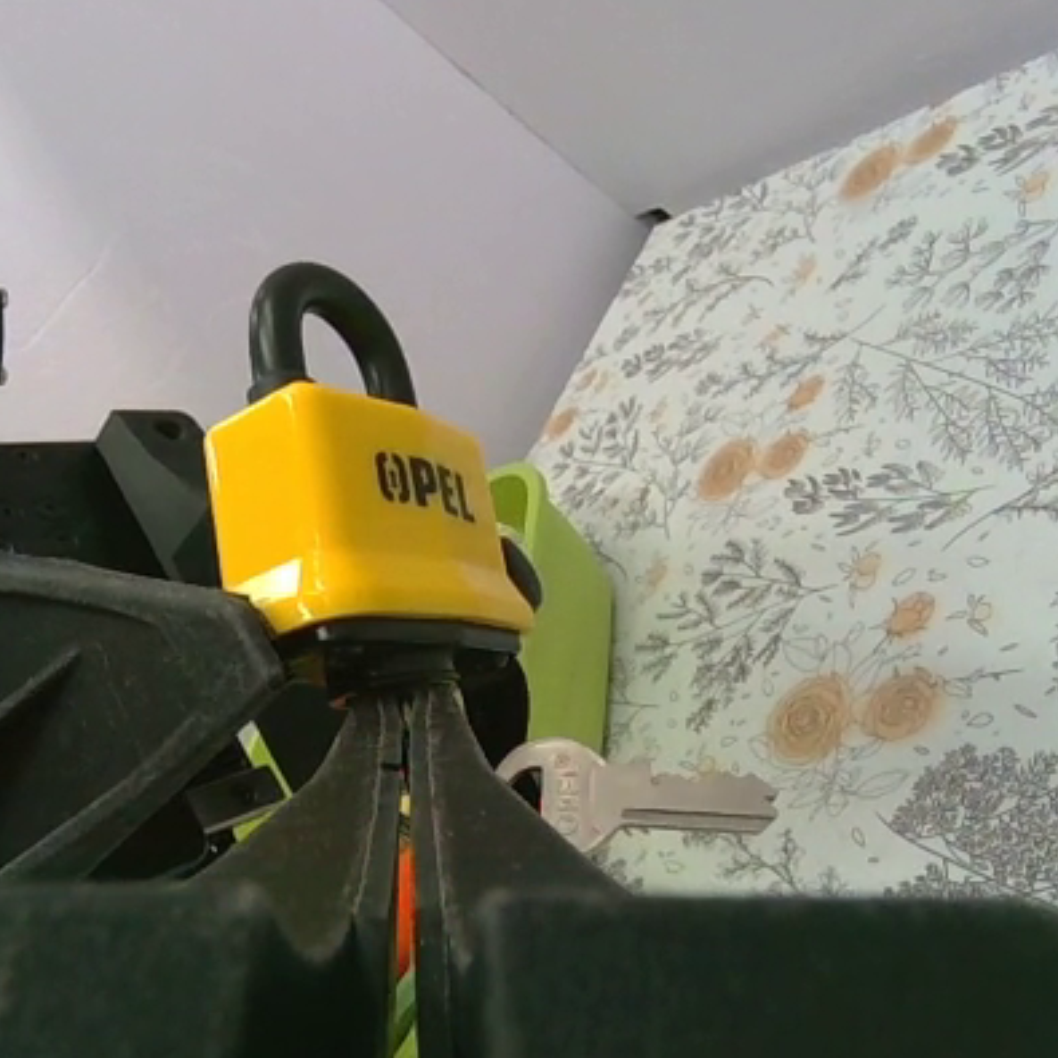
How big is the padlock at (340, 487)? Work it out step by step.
True size: about 5.7 cm
Edge pixels: (264, 285), (402, 649)
Size in pixels = sqrt((402 - 264)^2 + (649 - 285)^2) = 389 px
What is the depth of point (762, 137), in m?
0.711
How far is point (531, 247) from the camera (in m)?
0.841
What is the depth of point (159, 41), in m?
0.721
